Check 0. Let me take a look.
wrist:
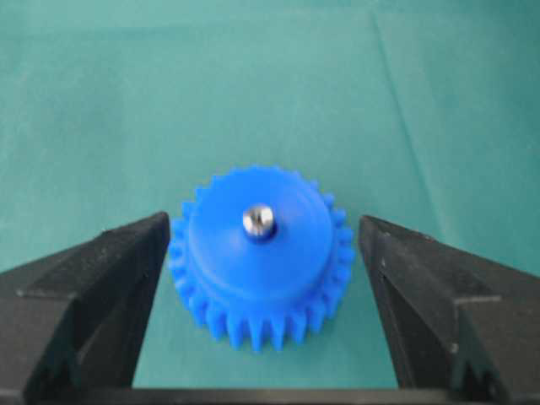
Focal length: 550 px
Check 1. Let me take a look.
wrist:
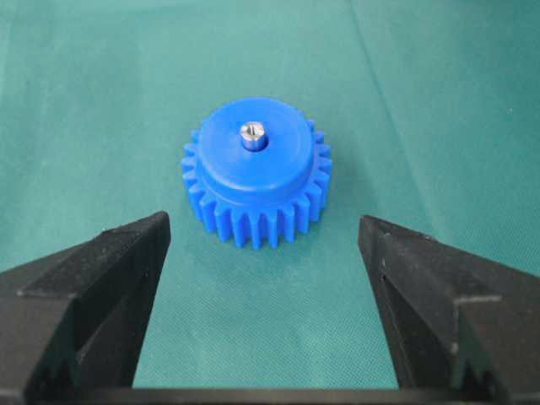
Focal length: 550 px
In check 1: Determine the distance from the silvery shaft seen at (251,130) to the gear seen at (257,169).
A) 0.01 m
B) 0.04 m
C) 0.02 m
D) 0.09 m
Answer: C)
